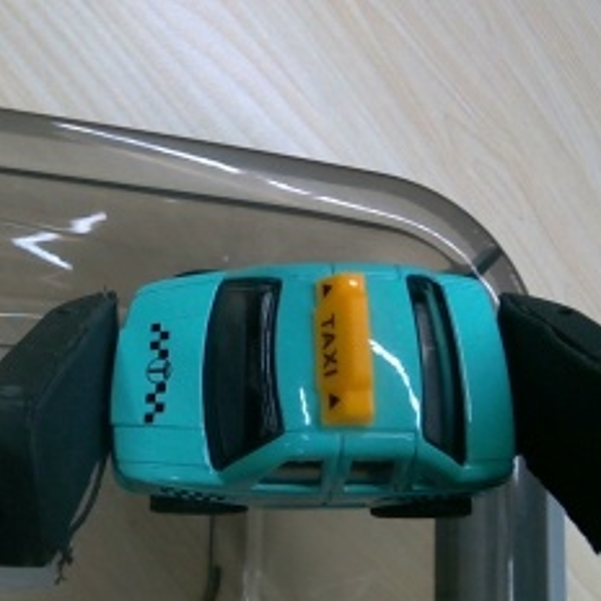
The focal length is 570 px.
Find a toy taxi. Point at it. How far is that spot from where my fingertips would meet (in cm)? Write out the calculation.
Where the fingertips would meet: pixel (302, 322), depth ~ 11.2 cm
Toy taxi: pixel (306, 384), depth ~ 7.0 cm
Ahead = object depth - fingertip depth = 7.0 - 11.2 = -4.2 cm
Right of the fingertips ~ -0.3 cm
Down from the fingertips ~ 0.5 cm
Distance = sqrt(ahead**2 + right**2 + down**2) = sqrt((-4.2)**2 + (-0.3)**2 + 0.5**2) = 4.2 cm
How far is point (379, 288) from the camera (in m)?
0.075
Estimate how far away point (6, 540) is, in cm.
6.3
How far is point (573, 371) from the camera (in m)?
0.070
